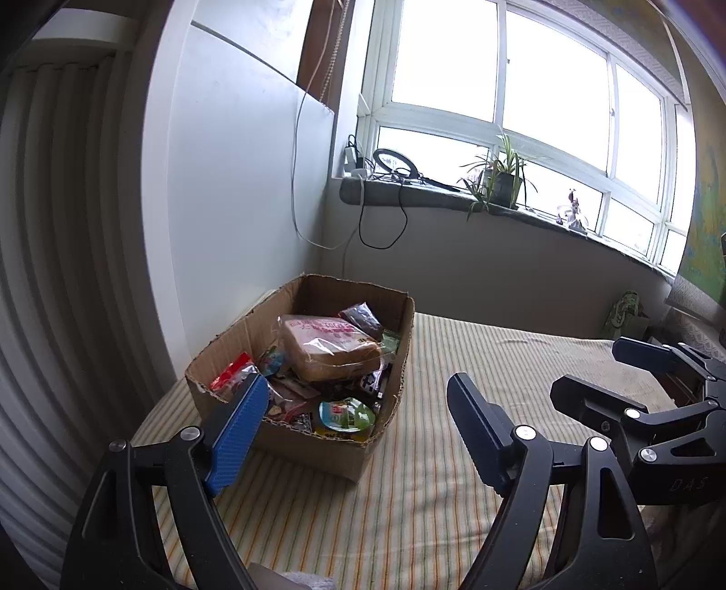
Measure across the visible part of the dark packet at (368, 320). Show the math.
True span ≈ 5.4 cm
Opposite edges: (348, 307), (383, 330)
Span in the image = sqrt((383 - 348)^2 + (330 - 307)^2) = 42 px
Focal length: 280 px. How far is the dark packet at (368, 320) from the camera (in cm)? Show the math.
Depth = focal length * true span / span in the image = 280 * 5.4 / 42 = 36.0 cm
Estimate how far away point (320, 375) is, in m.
0.249
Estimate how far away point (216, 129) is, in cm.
25.0
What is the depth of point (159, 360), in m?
0.248
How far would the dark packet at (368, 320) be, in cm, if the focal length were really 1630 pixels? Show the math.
Depth = focal length * true span / span in the image = 1630 * 5.4 / 42 = 209.6 cm
